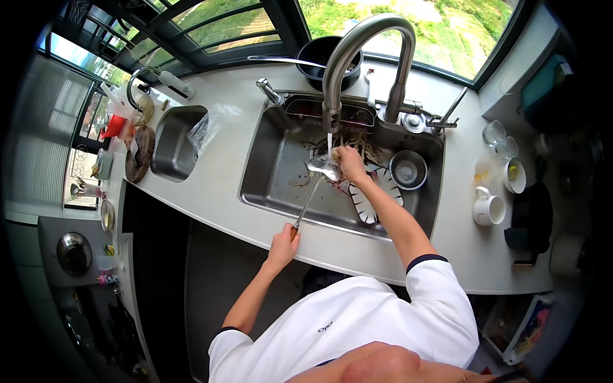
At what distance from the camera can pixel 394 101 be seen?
44.5 centimetres

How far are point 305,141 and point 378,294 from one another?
681 millimetres

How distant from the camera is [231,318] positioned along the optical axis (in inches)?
14.27

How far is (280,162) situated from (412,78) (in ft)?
2.002

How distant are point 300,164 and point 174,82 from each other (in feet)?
2.257

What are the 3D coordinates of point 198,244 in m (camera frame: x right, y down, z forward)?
(-1.365, 0.683, 2.127)

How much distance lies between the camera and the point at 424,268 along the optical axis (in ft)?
0.843

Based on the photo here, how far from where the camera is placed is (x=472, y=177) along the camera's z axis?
44.0cm

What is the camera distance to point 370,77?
0.545 meters

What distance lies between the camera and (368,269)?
1.734ft

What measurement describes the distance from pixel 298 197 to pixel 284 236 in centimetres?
32.2

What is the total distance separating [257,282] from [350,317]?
0.272 metres

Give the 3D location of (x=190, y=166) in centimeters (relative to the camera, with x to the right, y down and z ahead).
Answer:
(-65.9, -13.5, 96.1)

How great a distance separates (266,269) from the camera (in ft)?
1.476

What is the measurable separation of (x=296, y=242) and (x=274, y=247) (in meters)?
0.062

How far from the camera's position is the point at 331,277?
0.514m

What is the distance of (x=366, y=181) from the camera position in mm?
504

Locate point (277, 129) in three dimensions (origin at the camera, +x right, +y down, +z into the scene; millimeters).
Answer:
(-125, -257, 794)
